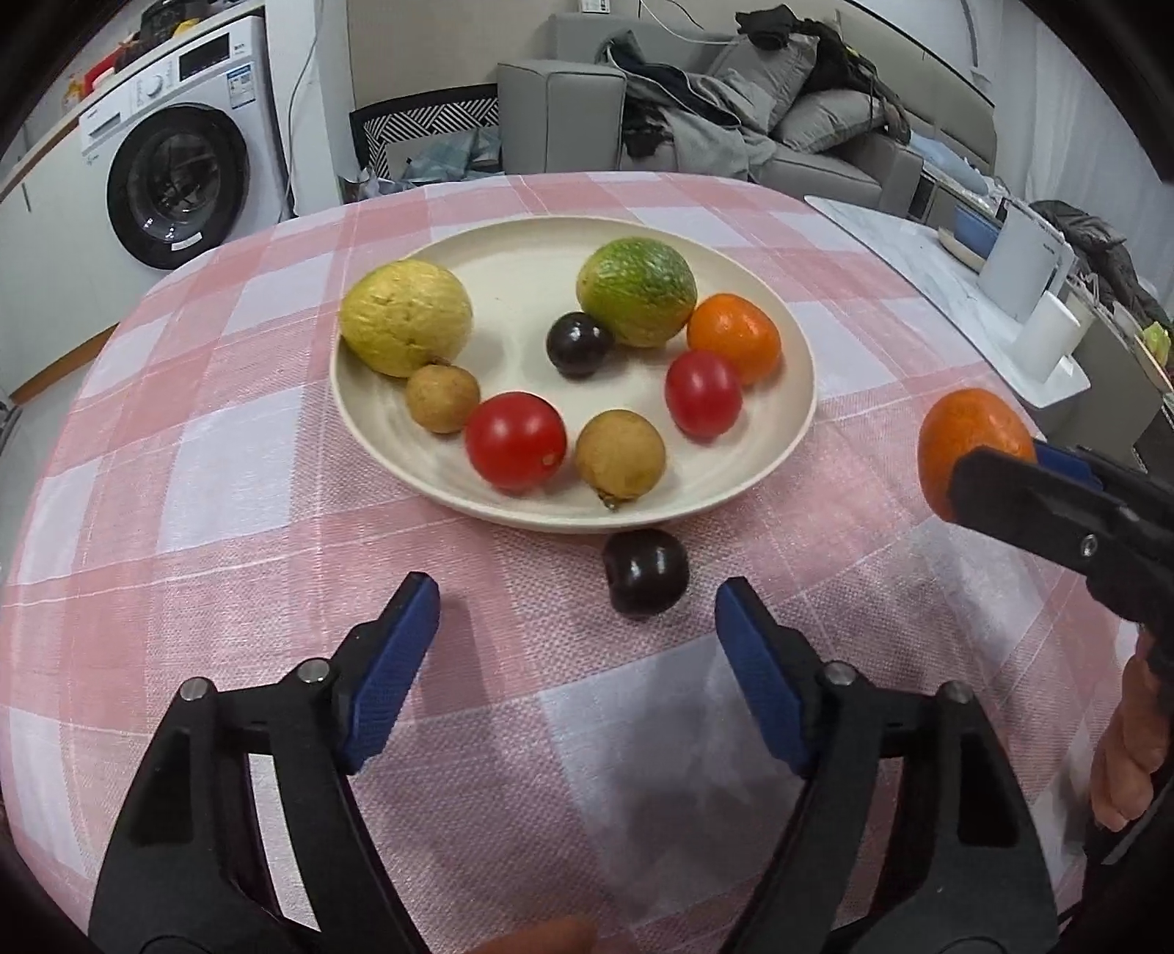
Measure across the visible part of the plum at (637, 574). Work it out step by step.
True size ~ 2.2 cm
Edge pixels: (606, 581), (689, 564)
Size in the image = sqrt((689 - 606)**2 + (581 - 564)**2) = 85 px
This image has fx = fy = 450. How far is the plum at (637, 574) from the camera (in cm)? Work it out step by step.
Depth = focal length * true size / size in the image = 450 * 2.2 / 85 = 11.6 cm
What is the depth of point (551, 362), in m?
0.174
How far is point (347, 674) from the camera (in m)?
0.069
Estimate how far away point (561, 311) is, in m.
0.207
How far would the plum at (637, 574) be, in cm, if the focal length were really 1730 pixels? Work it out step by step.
Depth = focal length * true size / size in the image = 1730 * 2.2 / 85 = 44.8 cm
